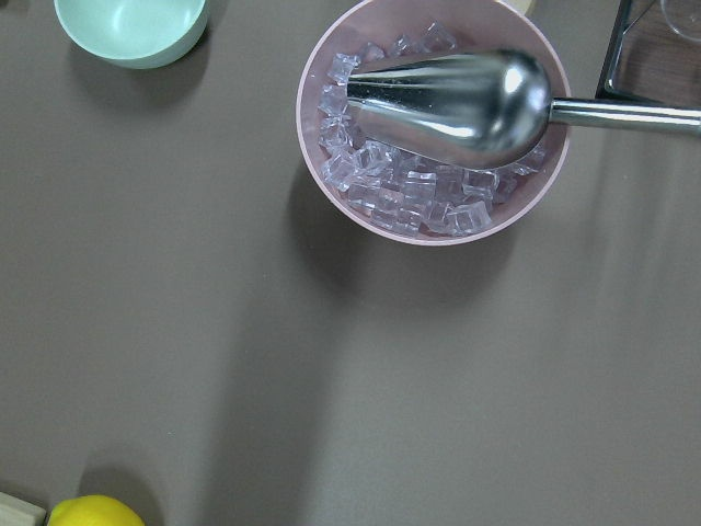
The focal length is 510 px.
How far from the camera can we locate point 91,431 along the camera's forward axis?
0.43m

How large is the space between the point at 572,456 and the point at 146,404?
0.36 m

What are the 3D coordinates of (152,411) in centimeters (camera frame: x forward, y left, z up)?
(43.4, 17.1, -12.9)

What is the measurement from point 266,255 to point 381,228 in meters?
0.12

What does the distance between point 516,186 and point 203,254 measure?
27.2 cm

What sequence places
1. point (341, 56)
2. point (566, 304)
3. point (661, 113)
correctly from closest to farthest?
point (661, 113) → point (341, 56) → point (566, 304)

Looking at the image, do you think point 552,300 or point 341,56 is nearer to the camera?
point 341,56

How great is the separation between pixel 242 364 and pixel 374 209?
17.5 cm

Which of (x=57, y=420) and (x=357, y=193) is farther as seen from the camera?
(x=57, y=420)

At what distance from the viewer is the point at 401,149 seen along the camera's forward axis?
0.39 meters

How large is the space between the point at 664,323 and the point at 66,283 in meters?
0.52

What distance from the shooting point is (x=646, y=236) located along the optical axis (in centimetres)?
43.9

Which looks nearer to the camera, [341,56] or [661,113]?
[661,113]

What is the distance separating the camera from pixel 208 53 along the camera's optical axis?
477mm

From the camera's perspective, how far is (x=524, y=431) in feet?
1.38

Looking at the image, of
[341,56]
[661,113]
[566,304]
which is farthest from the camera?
[566,304]

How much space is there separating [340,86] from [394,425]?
0.28 m

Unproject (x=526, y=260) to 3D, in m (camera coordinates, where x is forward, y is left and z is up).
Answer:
(0.440, -0.152, 0.001)

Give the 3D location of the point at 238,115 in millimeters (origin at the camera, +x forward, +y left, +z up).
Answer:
(467, 105, 135)

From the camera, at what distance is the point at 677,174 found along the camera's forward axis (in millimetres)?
446

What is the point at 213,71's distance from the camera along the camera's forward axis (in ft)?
1.56

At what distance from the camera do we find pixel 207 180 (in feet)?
1.51

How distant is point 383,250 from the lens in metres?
0.45
